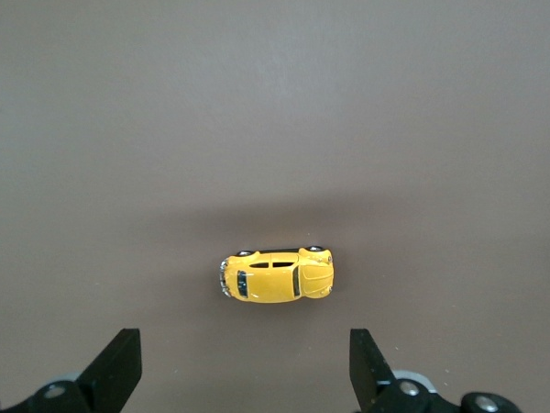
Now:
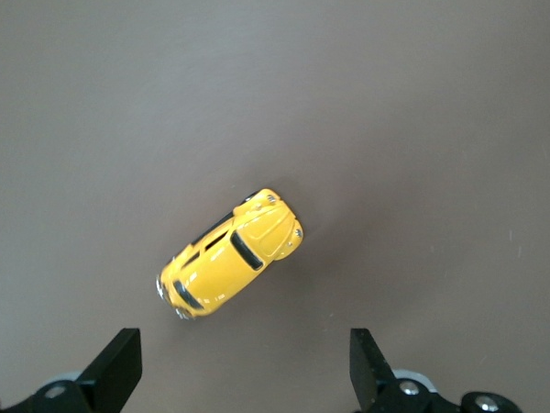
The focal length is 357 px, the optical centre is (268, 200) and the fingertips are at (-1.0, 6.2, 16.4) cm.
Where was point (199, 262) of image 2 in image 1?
[264, 270]
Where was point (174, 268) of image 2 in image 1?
[242, 261]
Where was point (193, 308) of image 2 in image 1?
[240, 293]
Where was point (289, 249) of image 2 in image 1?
[319, 295]
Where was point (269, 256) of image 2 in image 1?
[306, 293]
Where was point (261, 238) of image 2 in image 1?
[309, 279]
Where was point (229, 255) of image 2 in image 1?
[286, 278]
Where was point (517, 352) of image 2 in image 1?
out of view
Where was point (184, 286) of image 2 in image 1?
[245, 278]
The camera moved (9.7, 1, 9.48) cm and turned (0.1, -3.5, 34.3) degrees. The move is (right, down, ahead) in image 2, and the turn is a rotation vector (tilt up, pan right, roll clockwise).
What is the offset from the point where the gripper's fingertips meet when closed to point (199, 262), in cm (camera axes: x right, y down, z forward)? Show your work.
Same point in image 1: (264, 270)
Lens distortion: small
Without the rotation = (264, 270) rotated by (-0.1, 3.5, -34.3) degrees = (325, 255)
Shift in x = 325 - 199 = 126 px
Pixels from centre = 325 - 268 = 57 px
Depth = (focal length * move right - pixels from centre * move ahead) / shift = (357 * 9.7 - 57 * 9.48) / 126 = (3462.9 - 540.36) / 126 = 2922.54 / 126 = 23.2 cm
Right of the camera = (x - centre x) * depth / focal length = (199 - 268) * 23.2 / 357 = -4.5 cm
Down from the camera = (y - centre y) * depth / focal length = (262 - 200) * 23.2 / 357 = 4.0 cm
Offset = (right, down, depth) - fingertips = (-4.5, 4.0, 23.2) - (-1.0, 6.2, 16.4) = (-3.5, -2.2, 6.8) cm
Between the fingers? no
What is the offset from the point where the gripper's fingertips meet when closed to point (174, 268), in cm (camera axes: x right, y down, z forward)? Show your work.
Same point in image 1: (242, 261)
Lens distortion: small
Without the rotation = (242, 261) rotated by (-0.1, 3.5, -34.3) degrees = (302, 259)
Shift in x = 302 - 174 = 128 px
Pixels from centre = 302 - 268 = 34 px
Depth = (focal length * move right - pixels from centre * move ahead) / shift = (357 * 9.7 - 34 * 9.48) / 128 = (3462.9 - 322.32) / 128 = 3140.58 / 128 = 24.5 cm
Right of the camera = (x - centre x) * depth / focal length = (174 - 268) * 24.5 / 357 = -6.5 cm
Down from the camera = (y - centre y) * depth / focal length = (268 - 200) * 24.5 / 357 = 4.7 cm
Offset = (right, down, depth) - fingertips = (-6.5, 4.7, 24.5) - (-1.0, 6.2, 16.4) = (-5.5, -1.5, 8.1) cm
Between the fingers? no
